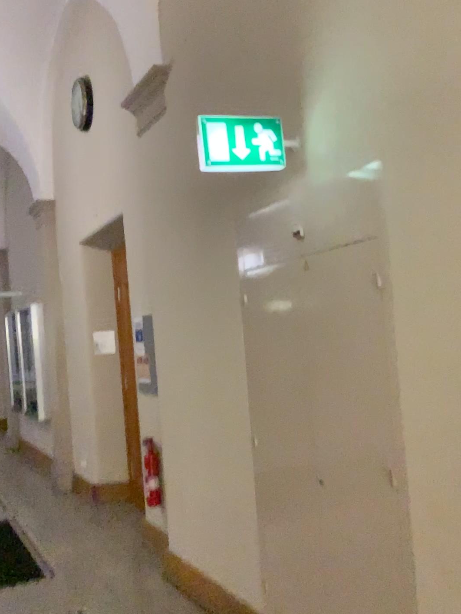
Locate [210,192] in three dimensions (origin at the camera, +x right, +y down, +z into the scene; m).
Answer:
(-0.11, -0.62, 3.77)

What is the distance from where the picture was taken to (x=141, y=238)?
4928mm

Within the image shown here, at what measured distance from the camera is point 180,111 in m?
4.07

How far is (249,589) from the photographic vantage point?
11.6 feet

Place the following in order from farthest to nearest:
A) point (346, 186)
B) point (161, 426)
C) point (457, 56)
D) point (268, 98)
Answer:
1. point (161, 426)
2. point (268, 98)
3. point (346, 186)
4. point (457, 56)

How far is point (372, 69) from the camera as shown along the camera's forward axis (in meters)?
2.43

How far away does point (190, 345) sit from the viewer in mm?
4031

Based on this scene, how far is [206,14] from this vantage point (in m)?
3.66

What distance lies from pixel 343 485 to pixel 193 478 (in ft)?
5.23

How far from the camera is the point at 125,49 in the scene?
4710 mm

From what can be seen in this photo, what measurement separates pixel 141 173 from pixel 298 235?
2160 millimetres

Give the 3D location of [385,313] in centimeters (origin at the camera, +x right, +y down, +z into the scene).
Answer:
(55, 2, 242)

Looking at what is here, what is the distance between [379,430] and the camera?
8.17 ft

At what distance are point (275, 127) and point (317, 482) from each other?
1.50 meters

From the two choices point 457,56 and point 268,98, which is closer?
point 457,56

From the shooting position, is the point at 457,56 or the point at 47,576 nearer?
the point at 457,56

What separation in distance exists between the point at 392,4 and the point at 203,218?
5.78 feet

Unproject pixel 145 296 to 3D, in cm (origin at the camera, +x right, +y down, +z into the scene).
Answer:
(-61, -7, 496)

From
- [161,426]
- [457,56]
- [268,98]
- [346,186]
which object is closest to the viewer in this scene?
[457,56]

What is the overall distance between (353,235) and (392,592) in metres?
1.32

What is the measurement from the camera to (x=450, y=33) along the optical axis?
6.82 feet

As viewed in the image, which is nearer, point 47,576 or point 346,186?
point 346,186

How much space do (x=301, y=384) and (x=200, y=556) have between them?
1721mm
